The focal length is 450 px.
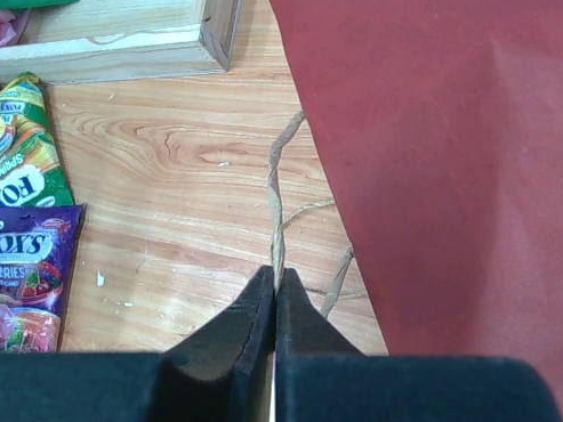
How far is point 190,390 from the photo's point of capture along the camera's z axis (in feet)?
0.136

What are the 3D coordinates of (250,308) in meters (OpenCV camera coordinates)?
(-0.007, 0.023, 0.103)

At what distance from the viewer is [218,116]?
414 mm

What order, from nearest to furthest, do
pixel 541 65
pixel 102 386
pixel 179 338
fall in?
pixel 102 386, pixel 541 65, pixel 179 338

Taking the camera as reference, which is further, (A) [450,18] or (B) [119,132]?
(B) [119,132]

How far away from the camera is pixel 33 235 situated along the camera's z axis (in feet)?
1.433

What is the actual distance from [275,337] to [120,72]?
1.423ft

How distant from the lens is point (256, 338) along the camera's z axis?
8.7cm

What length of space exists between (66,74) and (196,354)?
486 millimetres

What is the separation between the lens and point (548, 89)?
0.657 ft

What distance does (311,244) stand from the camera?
1.151 ft

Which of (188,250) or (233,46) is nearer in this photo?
(188,250)

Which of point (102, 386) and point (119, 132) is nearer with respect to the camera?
point (102, 386)

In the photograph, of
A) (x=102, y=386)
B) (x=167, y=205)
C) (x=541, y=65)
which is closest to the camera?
(x=102, y=386)

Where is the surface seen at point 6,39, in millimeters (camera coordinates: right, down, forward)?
(-308, -192, 507)

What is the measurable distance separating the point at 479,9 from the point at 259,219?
220 mm

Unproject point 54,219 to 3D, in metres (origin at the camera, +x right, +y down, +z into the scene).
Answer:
(-0.223, 0.009, 0.441)

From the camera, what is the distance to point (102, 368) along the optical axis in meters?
0.033

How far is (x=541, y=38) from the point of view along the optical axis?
20.6cm

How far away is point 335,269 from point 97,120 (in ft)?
0.990

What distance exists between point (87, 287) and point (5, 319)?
80mm

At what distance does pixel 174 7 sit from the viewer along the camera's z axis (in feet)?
1.522
